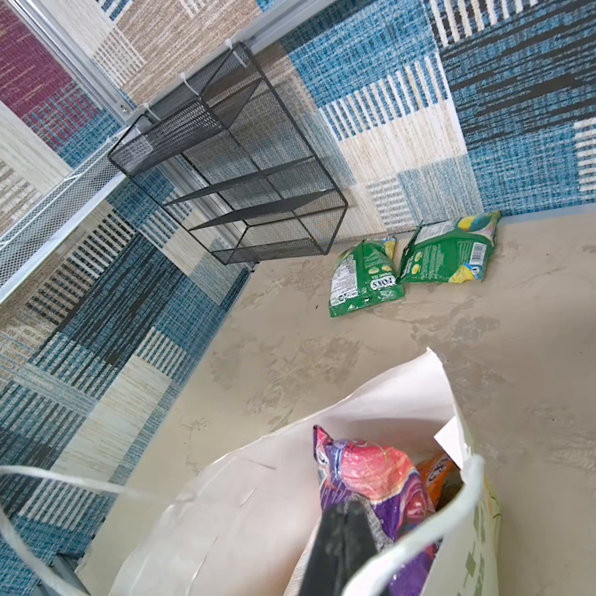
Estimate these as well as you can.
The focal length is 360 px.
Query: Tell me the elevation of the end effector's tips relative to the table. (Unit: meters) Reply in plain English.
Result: The tips are 0.330 metres up.
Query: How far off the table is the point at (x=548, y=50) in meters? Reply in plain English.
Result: It's 0.198 metres up.
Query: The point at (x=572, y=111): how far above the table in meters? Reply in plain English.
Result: It's 0.118 metres up.
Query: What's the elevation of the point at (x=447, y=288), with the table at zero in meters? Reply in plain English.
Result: Its height is 0.000 metres.
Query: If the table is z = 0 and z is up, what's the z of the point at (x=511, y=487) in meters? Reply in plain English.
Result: It's 0.000 metres up.
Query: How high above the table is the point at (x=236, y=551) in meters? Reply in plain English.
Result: It's 0.191 metres up.
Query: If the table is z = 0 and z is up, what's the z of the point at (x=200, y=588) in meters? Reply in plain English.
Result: Its height is 0.204 metres.
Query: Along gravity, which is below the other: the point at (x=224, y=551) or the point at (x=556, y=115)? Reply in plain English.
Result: The point at (x=556, y=115) is lower.
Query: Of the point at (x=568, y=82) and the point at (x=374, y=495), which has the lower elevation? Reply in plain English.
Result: The point at (x=568, y=82) is lower.
